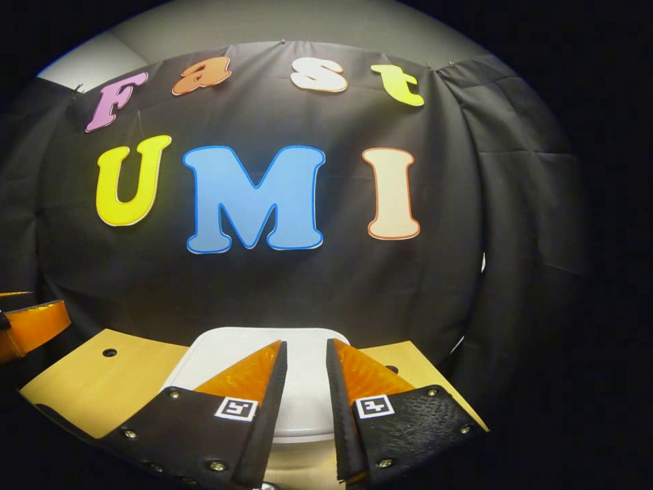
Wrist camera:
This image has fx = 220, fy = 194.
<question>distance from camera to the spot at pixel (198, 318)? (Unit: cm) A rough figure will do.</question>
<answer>48 centimeters, roughly.</answer>
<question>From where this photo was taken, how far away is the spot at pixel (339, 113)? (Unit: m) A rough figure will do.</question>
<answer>Its depth is about 0.53 meters.</answer>
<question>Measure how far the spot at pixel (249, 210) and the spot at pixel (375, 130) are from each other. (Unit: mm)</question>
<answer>Roughly 449 millimeters in a straight line.</answer>
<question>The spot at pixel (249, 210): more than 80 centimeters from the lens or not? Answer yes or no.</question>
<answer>no</answer>
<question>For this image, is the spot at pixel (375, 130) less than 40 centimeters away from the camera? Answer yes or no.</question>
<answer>no</answer>
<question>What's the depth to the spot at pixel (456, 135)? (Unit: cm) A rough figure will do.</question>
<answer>Close to 60 centimeters.</answer>
